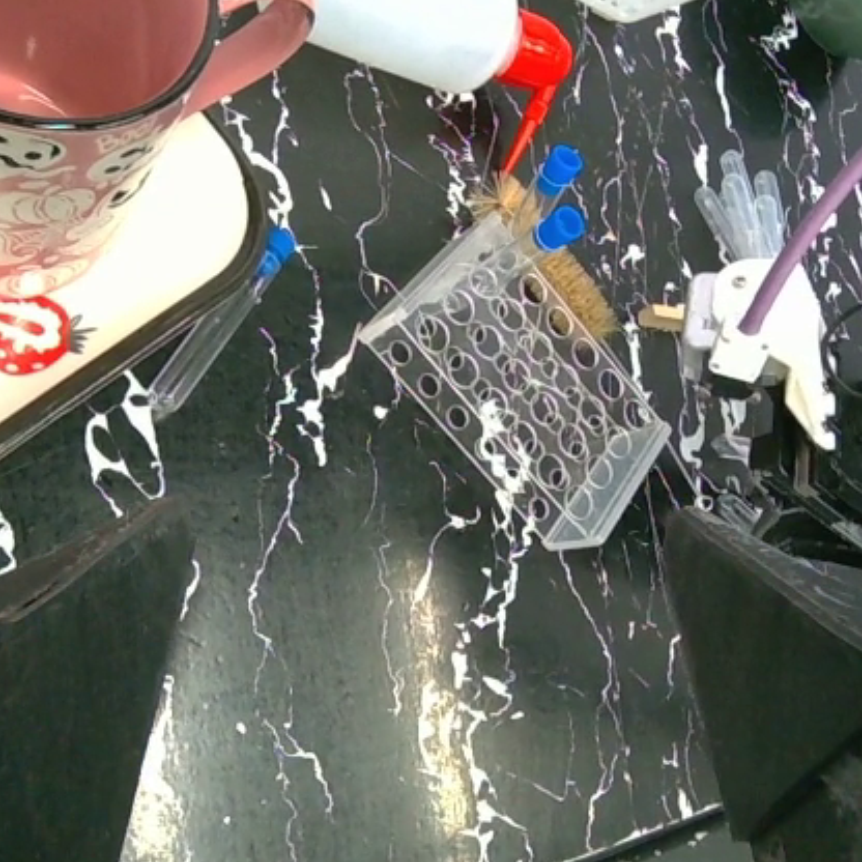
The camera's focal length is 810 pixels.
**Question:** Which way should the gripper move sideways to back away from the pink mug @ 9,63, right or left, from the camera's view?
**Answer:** Right

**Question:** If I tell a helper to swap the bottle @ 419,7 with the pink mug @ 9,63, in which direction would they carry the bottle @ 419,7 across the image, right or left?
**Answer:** Left

